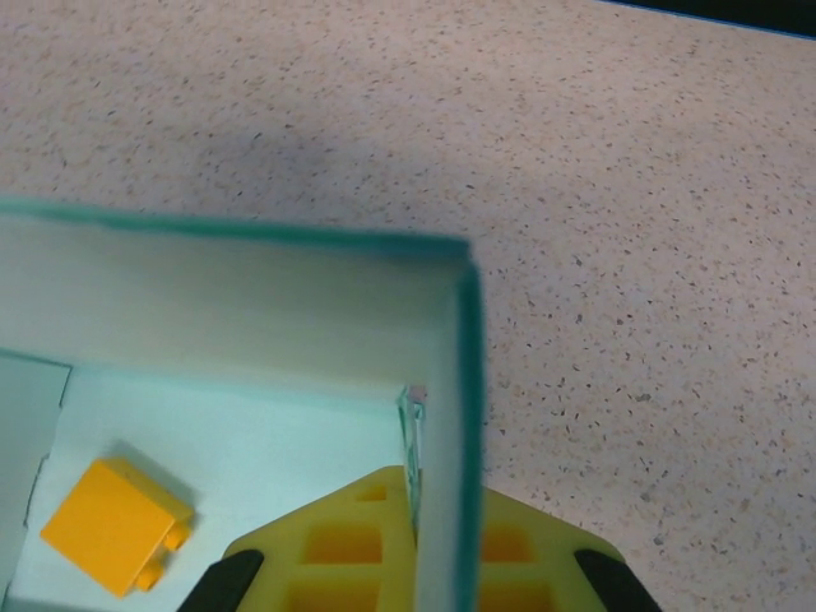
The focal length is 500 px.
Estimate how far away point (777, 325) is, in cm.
25.0
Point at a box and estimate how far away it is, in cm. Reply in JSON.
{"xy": [253, 427], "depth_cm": 18.6}
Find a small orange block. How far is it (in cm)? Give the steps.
Position in the image: (117, 523)
Edges: (71, 491), (162, 558)
Size in pixels = √((162 − 71)² + (558 − 491)²) = 113 px
Physical size ≈ 4.1 cm
Distance = focal length × physical size ÷ size in pixels = 500 × 4.1 ÷ 113 = 18.1 cm
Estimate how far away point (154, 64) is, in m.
0.302
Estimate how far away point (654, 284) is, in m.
0.256
